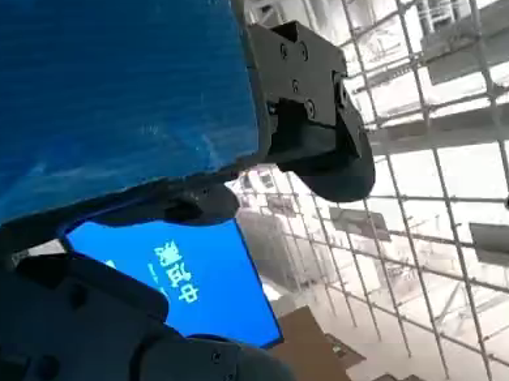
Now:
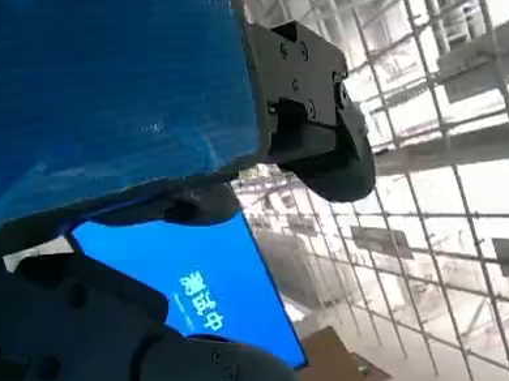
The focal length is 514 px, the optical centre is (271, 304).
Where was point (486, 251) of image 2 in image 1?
[462, 235]
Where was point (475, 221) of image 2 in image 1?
[453, 205]
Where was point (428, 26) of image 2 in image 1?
[413, 5]
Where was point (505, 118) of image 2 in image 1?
[486, 102]
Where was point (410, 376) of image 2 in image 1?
[383, 358]
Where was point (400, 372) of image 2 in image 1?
[373, 354]
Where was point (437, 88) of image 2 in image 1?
[420, 69]
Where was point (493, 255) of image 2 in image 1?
[469, 239]
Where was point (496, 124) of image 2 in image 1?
[477, 108]
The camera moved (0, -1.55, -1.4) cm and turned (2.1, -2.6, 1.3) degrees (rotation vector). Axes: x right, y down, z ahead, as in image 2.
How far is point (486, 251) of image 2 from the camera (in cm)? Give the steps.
Same point in image 1: (462, 235)
Lens distortion: small
Without the rotation = (462, 235) rotated by (-2.1, 2.6, -1.3) degrees = (487, 248)
Disparity in y = 248 - 251 = -3 px, too small to triangulate
Depth ≈ 341.5 cm
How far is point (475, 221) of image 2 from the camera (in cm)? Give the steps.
Same point in image 1: (453, 205)
Lens distortion: small
Without the rotation = (453, 205) rotated by (-2.1, 2.6, -1.3) degrees = (476, 218)
Disparity in y = 218 - 221 = -3 px, too small to triangulate
Depth ≈ 334.7 cm
